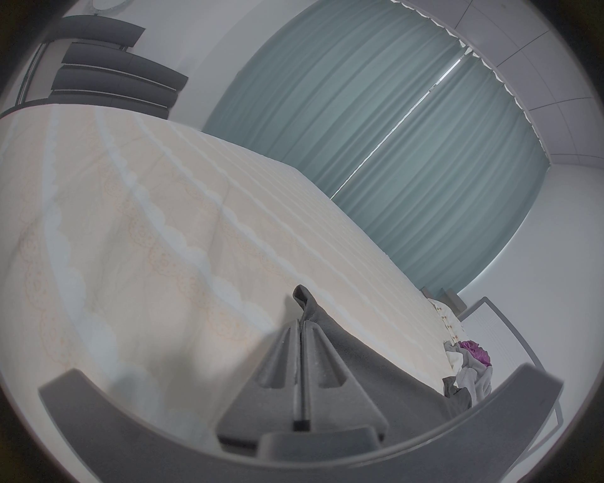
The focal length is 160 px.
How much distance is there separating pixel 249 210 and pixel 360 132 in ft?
4.589

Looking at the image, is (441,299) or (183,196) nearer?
(183,196)

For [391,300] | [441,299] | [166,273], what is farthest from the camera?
[441,299]

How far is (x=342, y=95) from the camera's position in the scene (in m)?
1.096

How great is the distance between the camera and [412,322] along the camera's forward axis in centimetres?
35.3

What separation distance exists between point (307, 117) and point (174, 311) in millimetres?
1624

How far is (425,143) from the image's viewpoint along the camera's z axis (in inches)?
40.44

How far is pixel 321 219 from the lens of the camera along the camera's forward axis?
1.481 ft

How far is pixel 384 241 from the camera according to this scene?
4.470 ft

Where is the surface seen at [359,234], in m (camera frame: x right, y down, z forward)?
(0.297, -0.035, 0.815)

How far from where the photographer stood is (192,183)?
164mm

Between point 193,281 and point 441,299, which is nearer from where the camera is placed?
point 193,281

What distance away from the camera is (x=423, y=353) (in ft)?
0.837

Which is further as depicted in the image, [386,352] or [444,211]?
[444,211]

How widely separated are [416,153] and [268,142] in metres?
1.310

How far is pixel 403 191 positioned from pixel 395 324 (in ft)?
4.223

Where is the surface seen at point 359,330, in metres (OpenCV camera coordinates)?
(0.069, 0.107, 0.175)

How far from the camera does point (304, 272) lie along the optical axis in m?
0.192

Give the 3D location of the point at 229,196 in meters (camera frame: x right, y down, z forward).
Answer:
(-0.096, -0.060, 0.203)

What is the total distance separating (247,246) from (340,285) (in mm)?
147

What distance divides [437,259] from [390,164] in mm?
1004

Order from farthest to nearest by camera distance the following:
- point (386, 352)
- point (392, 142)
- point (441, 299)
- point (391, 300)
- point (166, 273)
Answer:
point (441, 299), point (392, 142), point (391, 300), point (386, 352), point (166, 273)

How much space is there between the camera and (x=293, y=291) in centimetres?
14.2
